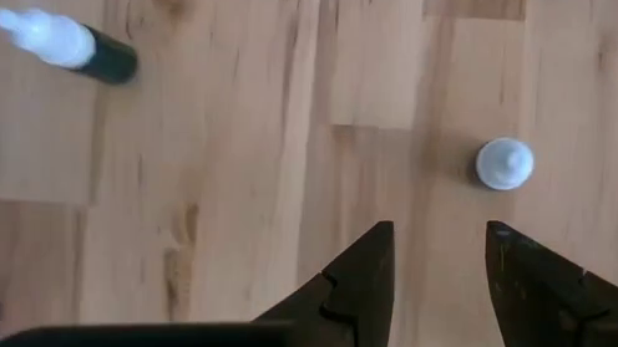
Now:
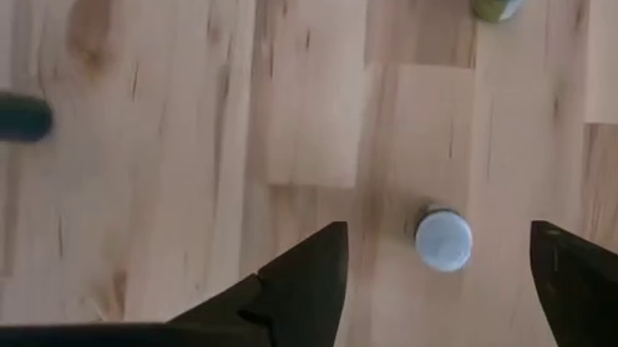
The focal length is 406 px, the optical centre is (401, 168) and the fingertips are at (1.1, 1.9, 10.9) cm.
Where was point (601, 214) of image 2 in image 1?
out of view
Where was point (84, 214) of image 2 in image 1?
[162, 151]
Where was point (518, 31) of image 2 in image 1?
out of view
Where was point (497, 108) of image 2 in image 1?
[545, 58]
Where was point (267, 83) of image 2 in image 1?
[332, 34]
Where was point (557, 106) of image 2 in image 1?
[601, 57]
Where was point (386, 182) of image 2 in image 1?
[442, 124]
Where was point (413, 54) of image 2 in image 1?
[467, 8]
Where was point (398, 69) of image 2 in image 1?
[453, 22]
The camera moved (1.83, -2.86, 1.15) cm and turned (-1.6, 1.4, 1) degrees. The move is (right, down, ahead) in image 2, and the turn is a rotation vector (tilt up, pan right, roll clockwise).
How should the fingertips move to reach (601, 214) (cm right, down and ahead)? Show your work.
Same point in image 1: out of view, so can't triangulate
Depth by eye ≈ 15.8 cm
Right of the camera = (x - centre x) * depth / focal length = (601 - 401) * 15.8 / 406 = 7.8 cm
Down from the camera = (y - centre y) * depth / focal length = (214 - 168) * 15.8 / 406 = 1.8 cm
Offset = (right, down, depth) - fingertips = (7.8, 1.8, 15.8) - (1.1, 1.9, 10.9) = (6.7, -0.1, 4.9) cm
Between the fingers? no
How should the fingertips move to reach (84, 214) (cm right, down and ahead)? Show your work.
Same point in image 1: (162, 151)
Lens distortion: small
Corrected for the turn = (162, 151) rotated by (1.6, -1.4, -1) degrees = (148, 144)
Parallax in y = 144 - 214 = -70 px
Pixels from centre = 144 - 168 = -24 px
Depth = (focal length * move down - pixels from centre * move ahead) / parallax = (406 * (-2.86) - (-24) * 1.15) / (-70) = (-1161.16 - (-27.6)) / (-70) = -1133.56 / (-70) = 16.2 cm
Right of the camera ≈ -12.9 cm
Down from the camera ≈ 1.9 cm
Offset = (right, down, depth) - fingertips = (-12.9, 1.9, 16.2) - (1.1, 1.9, 10.9) = (-14.0, 0.0, 5.3) cm
Between the fingers? no
